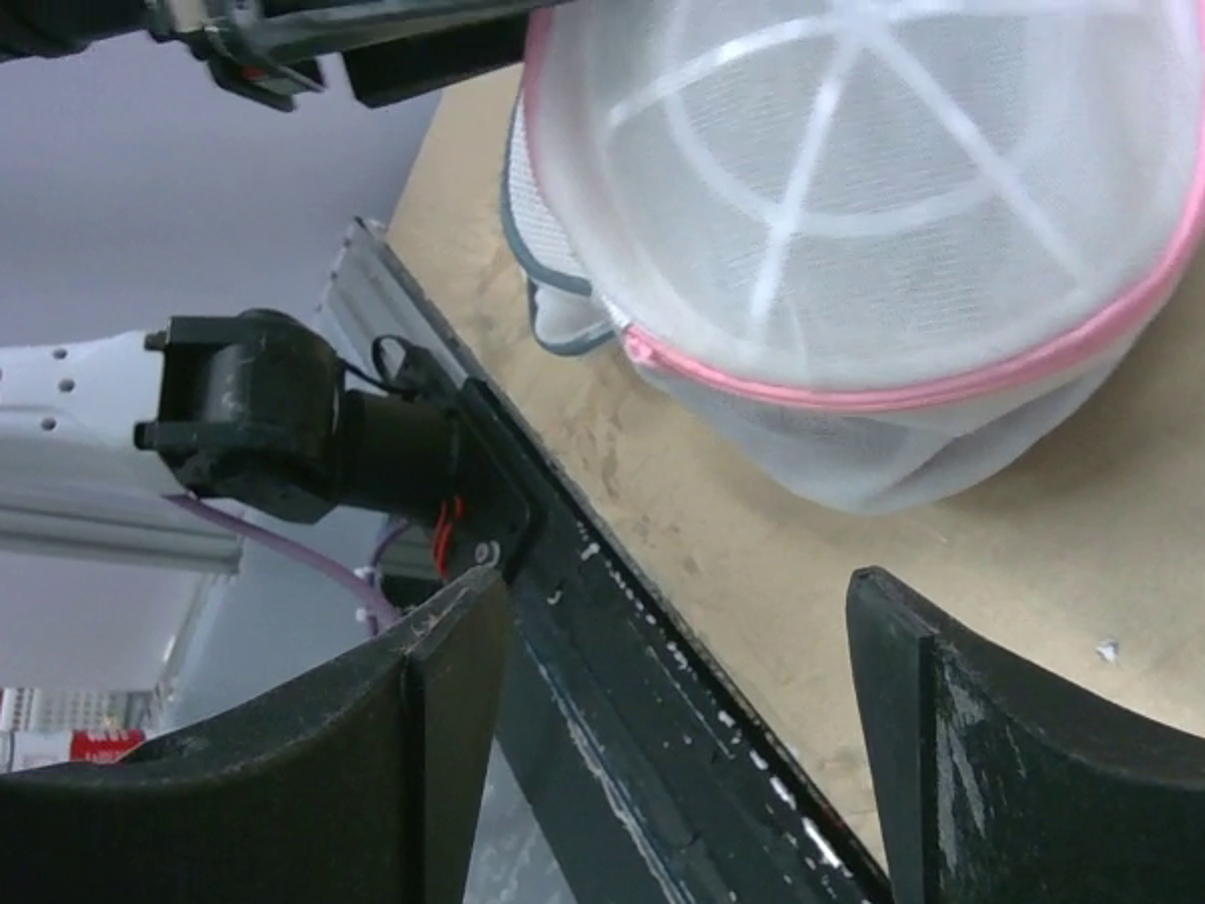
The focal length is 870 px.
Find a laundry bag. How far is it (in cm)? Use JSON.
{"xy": [879, 191], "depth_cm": 17.8}
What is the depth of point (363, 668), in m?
0.098
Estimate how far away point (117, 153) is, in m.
0.572
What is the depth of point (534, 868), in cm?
37.9
